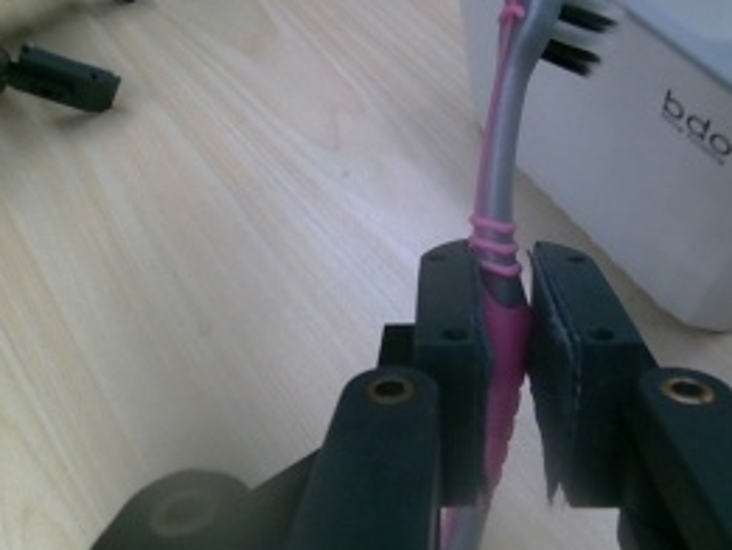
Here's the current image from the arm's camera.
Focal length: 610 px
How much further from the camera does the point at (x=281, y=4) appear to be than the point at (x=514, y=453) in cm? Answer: Behind the point at (x=514, y=453), at a greater camera distance, sits the point at (x=281, y=4), by 13.0 centimeters.
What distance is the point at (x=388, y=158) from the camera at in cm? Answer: The picture puts the point at (x=388, y=158) at a depth of 26.6 centimeters.
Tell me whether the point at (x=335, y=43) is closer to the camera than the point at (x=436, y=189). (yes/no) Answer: no
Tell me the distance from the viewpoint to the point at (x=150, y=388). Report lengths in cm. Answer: The z-distance from the camera to the point at (x=150, y=388) is 24.0 centimeters.
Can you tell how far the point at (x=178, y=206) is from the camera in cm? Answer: The range from the camera to the point at (x=178, y=206) is 28.1 centimeters.
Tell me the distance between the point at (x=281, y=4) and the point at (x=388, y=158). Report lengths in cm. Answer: The point at (x=388, y=158) lies at a distance from the point at (x=281, y=4) of about 12.5 centimeters.
